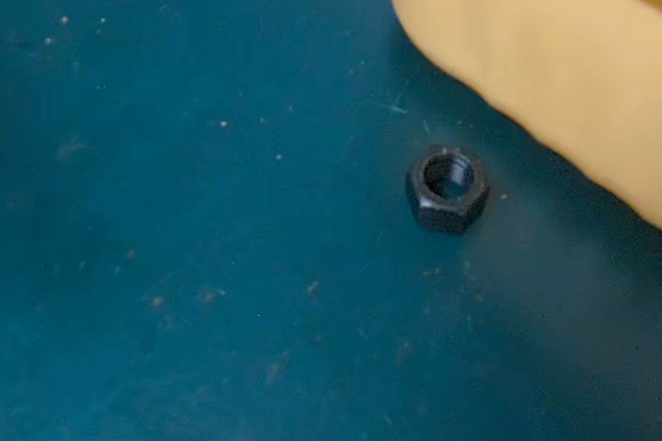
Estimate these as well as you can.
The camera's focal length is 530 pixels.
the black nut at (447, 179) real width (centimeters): 2
